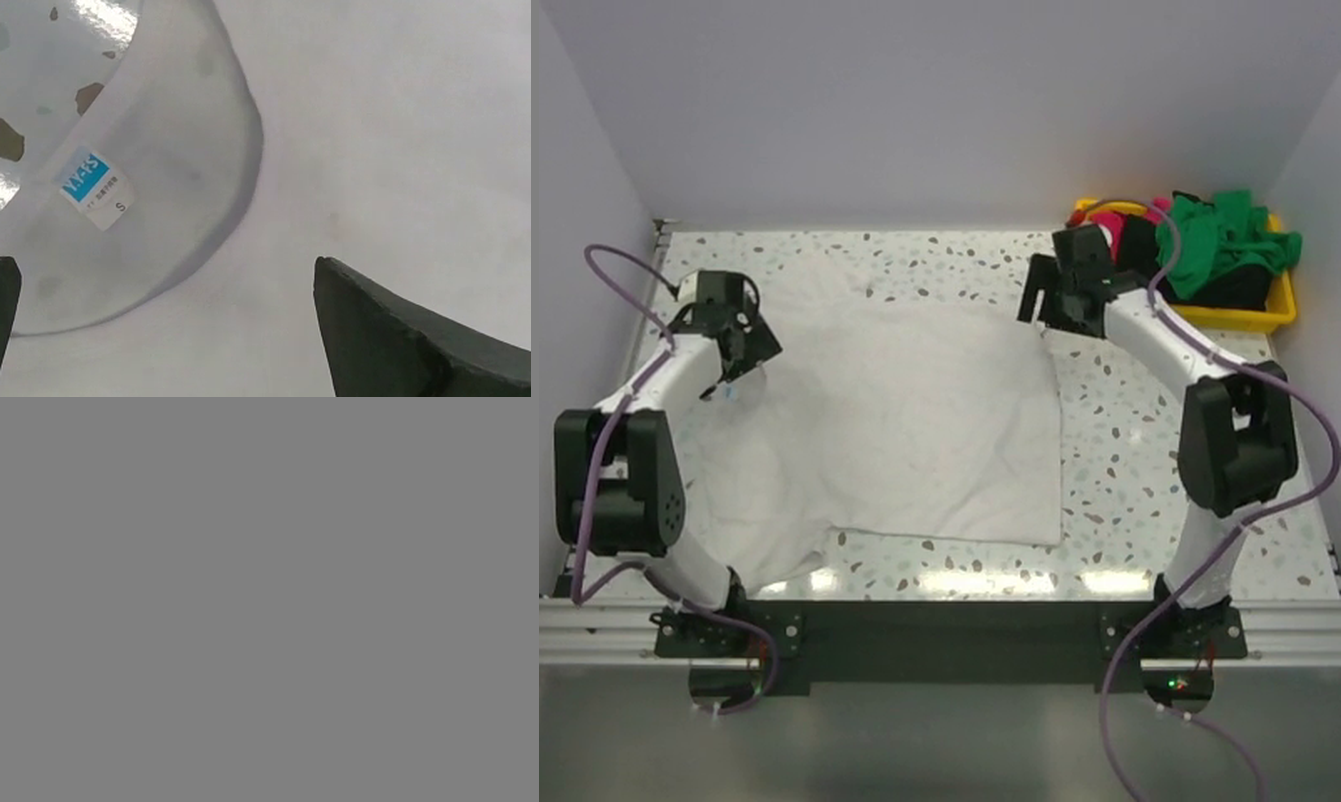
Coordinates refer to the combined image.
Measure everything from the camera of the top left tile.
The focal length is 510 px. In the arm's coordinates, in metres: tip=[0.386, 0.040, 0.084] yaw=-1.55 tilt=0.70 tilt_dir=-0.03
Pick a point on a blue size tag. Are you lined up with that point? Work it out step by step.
Blue size tag: pixel (94, 183)
Spot straight below the gripper: (162, 217)
Gap right in the image ≈ -0.028 m
Gap up in the image ≈ 0.015 m
Image right, in the arm's axes = (cos(yaw), sin(yaw)) = (cos(-1.55), sin(-1.55)) = (0.021, -1.000)
Image up, in the arm's axes = (-sin(yaw), cos(yaw)) = (1.000, 0.021)
Move = gap right × image right + gap up × image up = -0.028 × (0.021, -1.000) + 0.015 × (1.000, 0.021) = (0.014, 0.028) m
Target = tip + move = (0.386, 0.040) + (0.014, 0.028) = (0.400, 0.068) m
Distance to move = √(0.014² + 0.028²) = 0.031 m
Lined up (within 0.02 m)? 0.031 ≥ 0.02, so no
